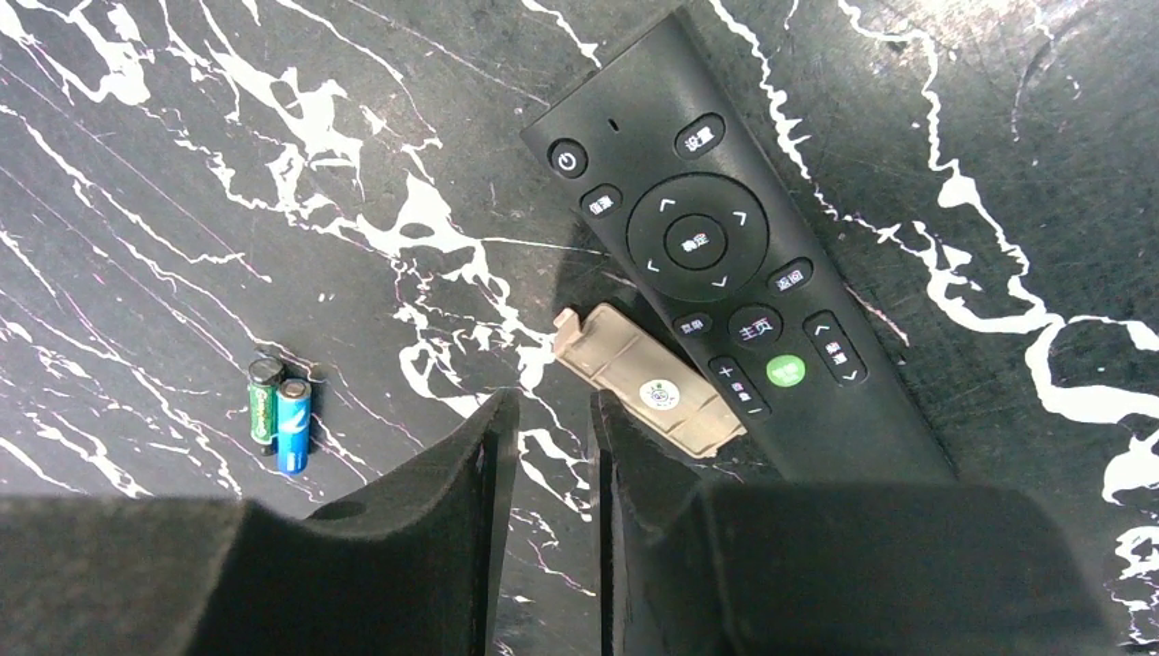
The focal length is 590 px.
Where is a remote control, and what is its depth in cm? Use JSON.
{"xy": [645, 144], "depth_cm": 11.7}
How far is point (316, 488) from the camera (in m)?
0.24
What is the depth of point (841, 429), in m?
0.15
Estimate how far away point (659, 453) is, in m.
0.10
